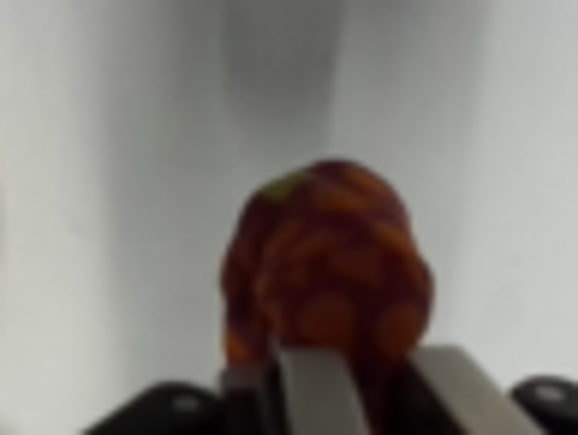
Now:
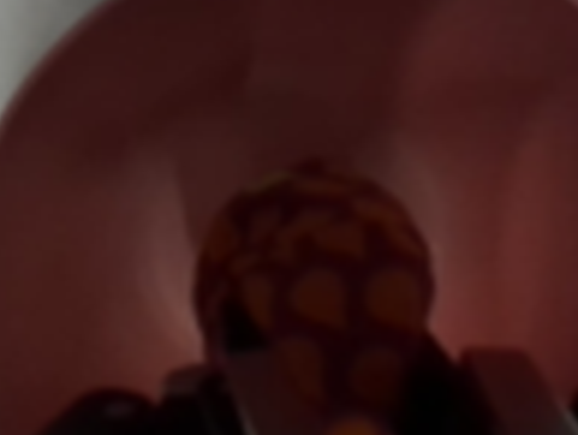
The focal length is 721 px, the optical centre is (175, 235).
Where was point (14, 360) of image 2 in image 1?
out of view
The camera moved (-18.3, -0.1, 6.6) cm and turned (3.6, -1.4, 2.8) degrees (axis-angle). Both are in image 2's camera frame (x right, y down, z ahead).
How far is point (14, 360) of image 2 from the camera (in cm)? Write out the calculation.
Same point in image 1: out of view, so can't triangulate
Depth ≈ 18.3 cm
